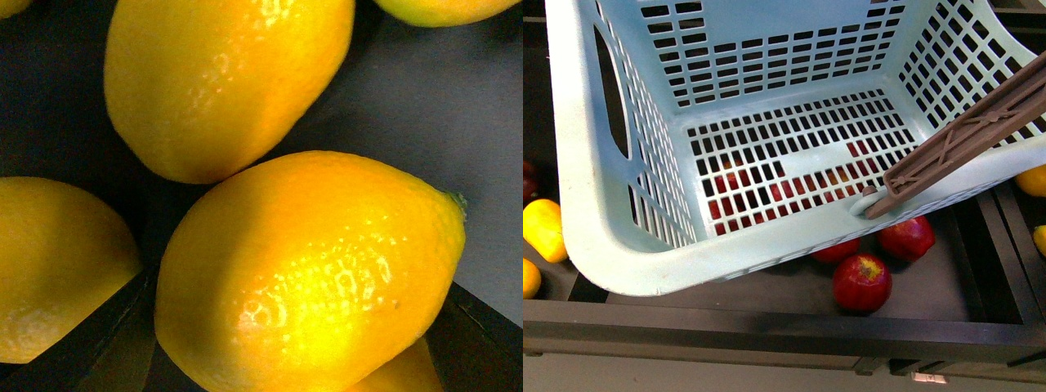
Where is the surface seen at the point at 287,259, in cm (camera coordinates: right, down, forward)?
(0.5, 1.1, 6.2)

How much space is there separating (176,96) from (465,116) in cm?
9.0

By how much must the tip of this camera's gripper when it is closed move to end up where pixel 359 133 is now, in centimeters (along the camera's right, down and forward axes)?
(2.6, -4.5, 1.2)

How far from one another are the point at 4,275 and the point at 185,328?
0.060 meters

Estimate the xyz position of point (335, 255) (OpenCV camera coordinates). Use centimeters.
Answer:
(1.4, 1.1, 6.2)

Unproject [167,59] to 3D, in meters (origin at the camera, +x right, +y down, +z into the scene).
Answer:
(-0.019, -0.029, 0.066)

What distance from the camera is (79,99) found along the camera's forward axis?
0.135 metres

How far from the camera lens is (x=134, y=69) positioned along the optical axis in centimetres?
7.0

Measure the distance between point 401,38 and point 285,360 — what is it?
101 mm

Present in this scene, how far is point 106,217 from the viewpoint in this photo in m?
0.114

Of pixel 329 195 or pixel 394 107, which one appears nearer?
pixel 329 195

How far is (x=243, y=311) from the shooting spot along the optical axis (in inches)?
2.40

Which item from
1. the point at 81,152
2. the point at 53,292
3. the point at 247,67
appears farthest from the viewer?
the point at 81,152

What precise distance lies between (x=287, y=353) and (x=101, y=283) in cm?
6.9

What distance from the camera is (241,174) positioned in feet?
0.264

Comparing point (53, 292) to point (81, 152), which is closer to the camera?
point (53, 292)

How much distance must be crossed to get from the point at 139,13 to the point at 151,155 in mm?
31

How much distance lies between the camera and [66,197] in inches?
4.25

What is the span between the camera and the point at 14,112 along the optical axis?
0.145 m

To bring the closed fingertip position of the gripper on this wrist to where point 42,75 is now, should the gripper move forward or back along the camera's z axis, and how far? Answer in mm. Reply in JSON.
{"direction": "forward", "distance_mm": 37}

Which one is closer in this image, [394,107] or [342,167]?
[342,167]

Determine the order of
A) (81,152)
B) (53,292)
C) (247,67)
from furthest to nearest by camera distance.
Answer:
(81,152) → (53,292) → (247,67)

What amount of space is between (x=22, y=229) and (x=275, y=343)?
0.270 ft

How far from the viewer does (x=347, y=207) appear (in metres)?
0.066

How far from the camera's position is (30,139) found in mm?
146

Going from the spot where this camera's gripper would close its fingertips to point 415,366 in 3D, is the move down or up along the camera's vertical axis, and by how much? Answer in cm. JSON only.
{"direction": "down", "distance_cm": 2.4}

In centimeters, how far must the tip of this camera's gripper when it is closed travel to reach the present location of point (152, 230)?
6.6
